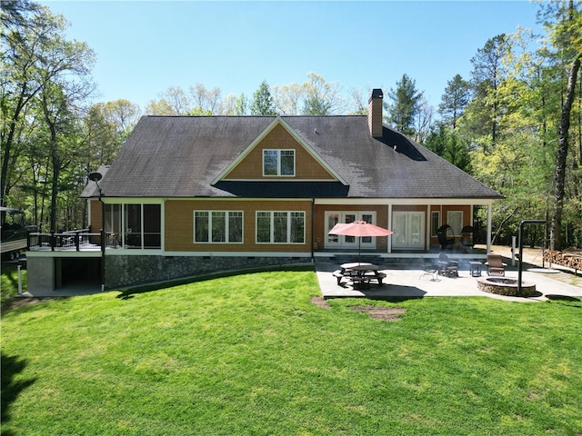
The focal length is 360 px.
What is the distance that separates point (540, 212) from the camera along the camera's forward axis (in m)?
22.3

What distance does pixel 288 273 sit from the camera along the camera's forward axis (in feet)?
45.5

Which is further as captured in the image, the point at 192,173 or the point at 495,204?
the point at 495,204

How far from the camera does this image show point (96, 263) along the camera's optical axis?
19.2 meters

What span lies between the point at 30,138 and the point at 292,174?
24330 millimetres

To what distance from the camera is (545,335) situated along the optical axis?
26.6ft

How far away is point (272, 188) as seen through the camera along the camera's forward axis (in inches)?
663

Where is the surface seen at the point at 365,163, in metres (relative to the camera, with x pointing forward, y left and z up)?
(18.89, -3.94, 2.93)

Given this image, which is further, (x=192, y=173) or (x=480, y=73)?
(x=480, y=73)

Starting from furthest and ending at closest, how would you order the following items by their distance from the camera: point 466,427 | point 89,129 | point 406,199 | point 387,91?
point 387,91 → point 89,129 → point 406,199 → point 466,427

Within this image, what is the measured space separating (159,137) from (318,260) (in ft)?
39.3

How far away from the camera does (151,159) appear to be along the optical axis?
63.0ft

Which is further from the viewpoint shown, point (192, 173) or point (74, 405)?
point (192, 173)

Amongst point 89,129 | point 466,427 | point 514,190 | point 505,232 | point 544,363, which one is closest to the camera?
point 466,427

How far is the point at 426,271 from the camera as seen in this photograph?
14.5 metres

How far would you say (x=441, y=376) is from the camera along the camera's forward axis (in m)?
6.67

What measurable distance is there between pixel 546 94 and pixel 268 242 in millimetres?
19203

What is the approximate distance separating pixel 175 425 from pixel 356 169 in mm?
14985

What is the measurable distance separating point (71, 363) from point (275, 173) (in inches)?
457

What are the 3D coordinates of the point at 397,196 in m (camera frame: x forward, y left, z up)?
(16.33, -4.91, 0.98)

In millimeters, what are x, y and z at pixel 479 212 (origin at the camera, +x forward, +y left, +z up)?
(25484, -13541, 424)

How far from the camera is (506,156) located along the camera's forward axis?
2464cm

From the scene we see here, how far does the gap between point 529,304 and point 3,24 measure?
29499 millimetres
